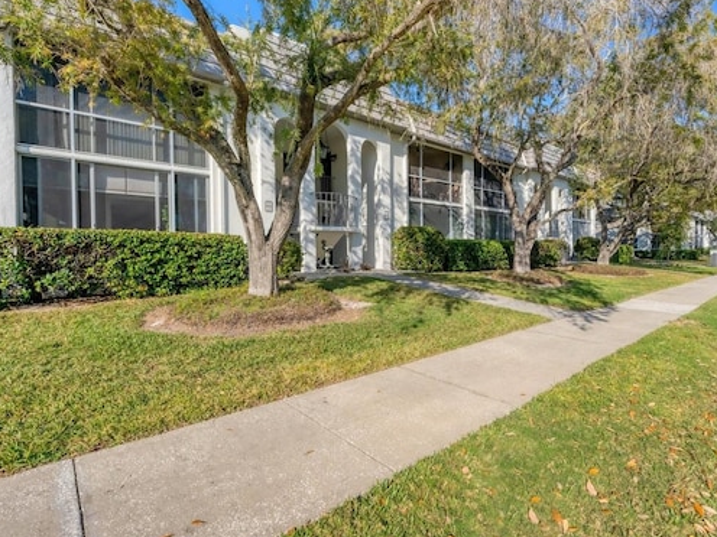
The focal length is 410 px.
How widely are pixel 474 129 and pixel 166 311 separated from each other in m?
10.2

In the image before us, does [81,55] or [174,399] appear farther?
[81,55]

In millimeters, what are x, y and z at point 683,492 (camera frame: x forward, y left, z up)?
(2624, -2051, -1422)

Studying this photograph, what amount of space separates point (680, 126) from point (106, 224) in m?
16.7

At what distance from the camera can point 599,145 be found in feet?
45.8

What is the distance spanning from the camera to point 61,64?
30.1 ft

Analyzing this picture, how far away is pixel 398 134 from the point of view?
664 inches

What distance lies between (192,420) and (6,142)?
902 cm

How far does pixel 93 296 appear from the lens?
8.27 meters

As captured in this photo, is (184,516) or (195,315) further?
(195,315)

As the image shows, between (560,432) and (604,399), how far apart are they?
1.05 meters

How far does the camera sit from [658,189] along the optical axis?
17.5 metres

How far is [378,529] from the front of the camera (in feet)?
7.29

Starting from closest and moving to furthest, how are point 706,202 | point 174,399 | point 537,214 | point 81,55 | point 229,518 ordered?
point 229,518 → point 174,399 → point 81,55 → point 537,214 → point 706,202

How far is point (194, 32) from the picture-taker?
22.8ft

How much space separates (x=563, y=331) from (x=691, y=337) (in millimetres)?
1942

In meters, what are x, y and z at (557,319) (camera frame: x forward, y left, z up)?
(8.02, -3.88, -1.00)

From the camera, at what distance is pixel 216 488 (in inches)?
99.1

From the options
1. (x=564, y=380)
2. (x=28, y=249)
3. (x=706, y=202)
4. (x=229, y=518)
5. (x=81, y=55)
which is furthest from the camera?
(x=706, y=202)

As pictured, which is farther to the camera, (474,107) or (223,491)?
(474,107)

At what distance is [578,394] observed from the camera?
4139mm

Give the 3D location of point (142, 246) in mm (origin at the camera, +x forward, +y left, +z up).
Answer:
(8481, 4557, 472)

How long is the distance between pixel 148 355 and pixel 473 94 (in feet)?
32.0
